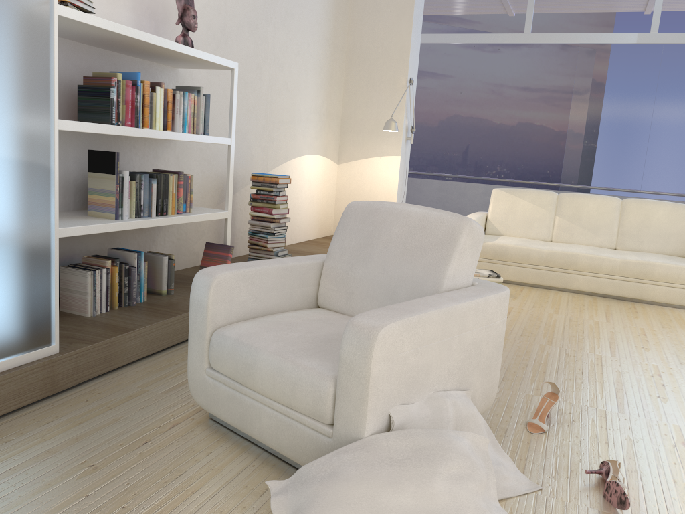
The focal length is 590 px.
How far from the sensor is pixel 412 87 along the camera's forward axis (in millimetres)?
6322

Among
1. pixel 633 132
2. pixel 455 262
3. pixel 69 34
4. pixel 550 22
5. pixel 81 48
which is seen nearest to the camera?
pixel 455 262

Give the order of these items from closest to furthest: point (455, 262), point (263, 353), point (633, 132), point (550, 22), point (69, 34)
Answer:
point (263, 353)
point (455, 262)
point (69, 34)
point (633, 132)
point (550, 22)

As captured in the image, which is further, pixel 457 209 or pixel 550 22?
pixel 550 22

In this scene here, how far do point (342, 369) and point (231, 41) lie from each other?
11.0ft

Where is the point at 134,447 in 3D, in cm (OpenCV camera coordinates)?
(-71, 65, 203)

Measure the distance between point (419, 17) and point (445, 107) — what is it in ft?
23.4

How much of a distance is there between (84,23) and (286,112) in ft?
9.22

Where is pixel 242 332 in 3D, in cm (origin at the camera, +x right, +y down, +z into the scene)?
(-36, 27, 215)

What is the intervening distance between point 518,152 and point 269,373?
1306 centimetres

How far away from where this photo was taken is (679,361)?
348cm

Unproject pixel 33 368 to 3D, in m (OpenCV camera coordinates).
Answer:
(-1.18, 0.42, 2.26)

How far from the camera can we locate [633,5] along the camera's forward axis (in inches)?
337

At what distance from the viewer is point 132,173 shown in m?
3.10

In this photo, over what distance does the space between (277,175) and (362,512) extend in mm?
3195

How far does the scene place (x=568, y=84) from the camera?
1402 cm

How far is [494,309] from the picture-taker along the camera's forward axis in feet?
7.19

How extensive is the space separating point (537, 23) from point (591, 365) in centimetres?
1268

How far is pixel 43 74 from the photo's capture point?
2161 mm

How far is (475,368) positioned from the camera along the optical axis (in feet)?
7.07

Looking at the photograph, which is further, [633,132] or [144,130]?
[633,132]

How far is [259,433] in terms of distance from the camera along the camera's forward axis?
204 centimetres

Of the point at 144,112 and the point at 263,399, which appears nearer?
the point at 263,399
